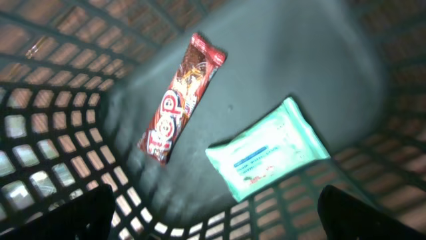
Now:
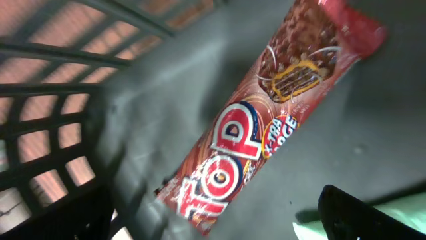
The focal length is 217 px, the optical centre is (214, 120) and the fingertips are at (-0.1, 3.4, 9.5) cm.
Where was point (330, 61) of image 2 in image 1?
[204, 68]
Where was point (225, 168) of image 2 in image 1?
[168, 122]
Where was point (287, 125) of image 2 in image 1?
[193, 98]
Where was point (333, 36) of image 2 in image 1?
[203, 58]
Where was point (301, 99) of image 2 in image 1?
[195, 85]
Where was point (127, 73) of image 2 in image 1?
[118, 84]
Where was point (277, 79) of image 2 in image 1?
[184, 77]
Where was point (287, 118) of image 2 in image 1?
[192, 95]
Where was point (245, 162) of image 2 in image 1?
[176, 118]
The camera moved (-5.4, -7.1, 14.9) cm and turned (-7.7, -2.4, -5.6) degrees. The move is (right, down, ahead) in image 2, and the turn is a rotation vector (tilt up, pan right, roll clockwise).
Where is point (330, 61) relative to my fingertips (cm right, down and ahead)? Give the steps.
In image 1: (204, 68)
Lens distortion: small
Corrected for the turn = (204, 68) rotated by (7.7, 2.4, 5.6) degrees = (220, 36)
Shift in x = 220 - 330 = -110 px
Pixels from centre = 220 - 214 = 6 px
Depth = (focal length * move right - pixels from centre * move ahead) / shift = (217 * (-5.4) - 6 * 14.9) / (-110) = (-1171.8 - 89.4) / (-110) = -1261.2 / (-110) = 11.5 cm
Right of the camera = (x - centre x) * depth / focal length = (330 - 214) * 11.5 / 217 = 6.1 cm
Down from the camera = (y - centre y) * depth / focal length = (61 - 120) * 11.5 / 217 = -3.1 cm
From the fingertips = (right, down, depth) - fingertips = (6.1, -3.1, 11.5) - (-0.1, 3.4, 9.5) = (6.2, -6.5, 2.0) cm
If I closed now, would that point be between the fingertips? no
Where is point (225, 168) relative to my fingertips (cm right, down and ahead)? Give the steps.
In image 1: (168, 122)
Lens distortion: small
Corrected for the turn = (168, 122) rotated by (7.7, 2.4, 5.6) degrees = (178, 89)
Shift in y = 89 - 168 = -79 px
Pixels from centre = 89 - 120 = -31 px
Depth = (focal length * move down - pixels from centre * move ahead) / shift = (217 * (-7.1) - (-31) * 14.9) / (-79) = (-1540.7 - (-461.9)) / (-79) = -1078.8 / (-79) = 13.7 cm
Right of the camera = (x - centre x) * depth / focal length = (225 - 214) * 13.7 / 217 = 0.7 cm
Down from the camera = (y - centre y) * depth / focal length = (168 - 120) * 13.7 / 217 = 3.0 cm
From the fingertips = (right, down, depth) - fingertips = (0.7, 3.0, 13.7) - (-0.1, 3.4, 9.5) = (0.8, -0.4, 4.2) cm
If I closed now, would that point be between the fingertips? no
